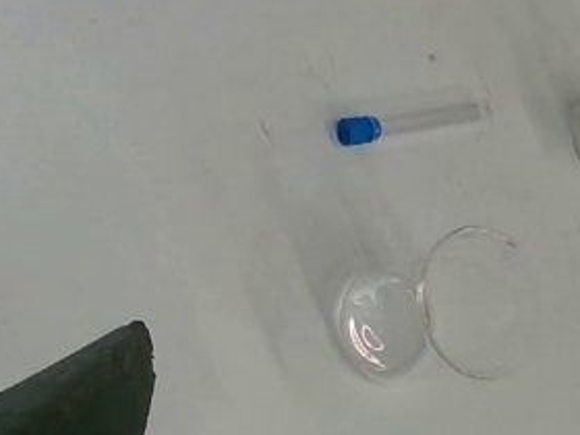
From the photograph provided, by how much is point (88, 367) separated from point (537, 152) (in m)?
0.34

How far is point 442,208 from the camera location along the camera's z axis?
384mm

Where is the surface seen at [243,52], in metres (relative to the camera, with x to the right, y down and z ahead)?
(-0.019, -0.071, 0.358)

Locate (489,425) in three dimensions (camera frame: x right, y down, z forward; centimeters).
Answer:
(9.4, 9.7, 36.7)

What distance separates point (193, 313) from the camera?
0.32 metres

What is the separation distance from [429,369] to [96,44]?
196 millimetres

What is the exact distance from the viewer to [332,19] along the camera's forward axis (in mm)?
382

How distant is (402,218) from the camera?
373 mm

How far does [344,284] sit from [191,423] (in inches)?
3.49

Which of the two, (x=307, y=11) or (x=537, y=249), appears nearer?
(x=307, y=11)

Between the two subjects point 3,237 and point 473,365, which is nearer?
point 3,237

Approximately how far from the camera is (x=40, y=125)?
1.027ft

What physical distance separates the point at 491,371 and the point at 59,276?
0.20m

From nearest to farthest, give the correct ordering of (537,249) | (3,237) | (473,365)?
(3,237) < (473,365) < (537,249)

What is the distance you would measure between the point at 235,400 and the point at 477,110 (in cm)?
19.4

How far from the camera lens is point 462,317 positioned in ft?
1.23

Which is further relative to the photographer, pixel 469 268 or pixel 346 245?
pixel 469 268

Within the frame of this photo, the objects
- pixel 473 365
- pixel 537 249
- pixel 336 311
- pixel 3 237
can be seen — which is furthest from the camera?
pixel 537 249

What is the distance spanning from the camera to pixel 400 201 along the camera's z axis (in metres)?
0.37

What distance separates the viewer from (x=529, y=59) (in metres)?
0.43

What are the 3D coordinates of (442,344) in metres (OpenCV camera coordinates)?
(0.070, 0.059, 0.365)

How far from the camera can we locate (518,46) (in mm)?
431

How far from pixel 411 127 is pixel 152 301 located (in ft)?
0.50
